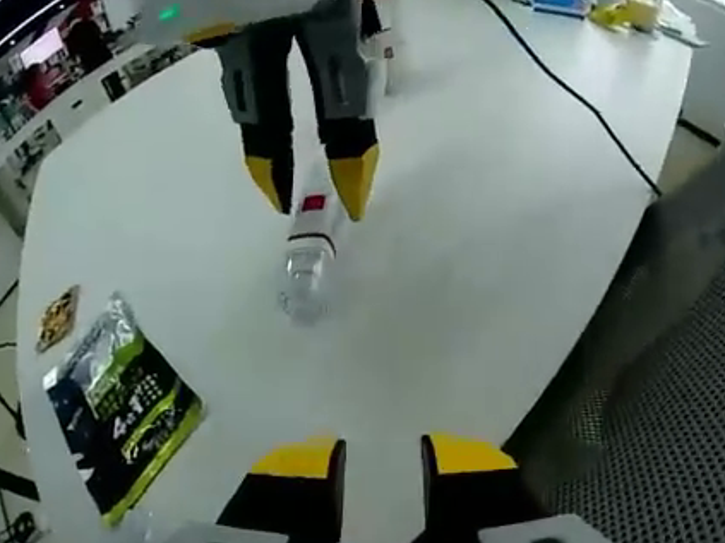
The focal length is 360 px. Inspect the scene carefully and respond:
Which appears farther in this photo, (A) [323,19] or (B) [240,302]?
(B) [240,302]

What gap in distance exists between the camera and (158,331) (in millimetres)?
224

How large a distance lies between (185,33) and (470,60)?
456 mm

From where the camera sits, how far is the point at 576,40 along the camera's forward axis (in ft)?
1.635

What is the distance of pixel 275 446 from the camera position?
0.167 m

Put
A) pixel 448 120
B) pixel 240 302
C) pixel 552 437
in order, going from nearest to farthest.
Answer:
pixel 552 437 → pixel 240 302 → pixel 448 120

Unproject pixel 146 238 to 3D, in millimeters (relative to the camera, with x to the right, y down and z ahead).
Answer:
(-200, -30, 293)

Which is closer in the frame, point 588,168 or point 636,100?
point 588,168

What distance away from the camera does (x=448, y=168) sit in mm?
283

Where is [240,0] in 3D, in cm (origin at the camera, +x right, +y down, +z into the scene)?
(-4.5, -9.8, 9.9)

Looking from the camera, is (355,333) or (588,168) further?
(588,168)

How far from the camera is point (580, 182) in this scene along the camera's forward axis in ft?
0.824

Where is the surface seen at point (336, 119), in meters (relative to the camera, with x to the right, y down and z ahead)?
(-0.016, -0.090, 0.202)

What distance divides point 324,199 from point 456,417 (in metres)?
0.175

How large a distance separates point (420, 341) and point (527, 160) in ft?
0.629

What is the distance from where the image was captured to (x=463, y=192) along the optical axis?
10.31 inches

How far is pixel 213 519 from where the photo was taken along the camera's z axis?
0.142 meters

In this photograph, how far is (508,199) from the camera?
0.822 feet

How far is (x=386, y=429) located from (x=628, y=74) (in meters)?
0.599

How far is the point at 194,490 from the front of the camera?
0.153 m

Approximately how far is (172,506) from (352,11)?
0.926 feet

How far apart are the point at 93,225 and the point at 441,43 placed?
1.871 feet

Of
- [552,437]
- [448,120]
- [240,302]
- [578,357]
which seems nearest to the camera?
[552,437]
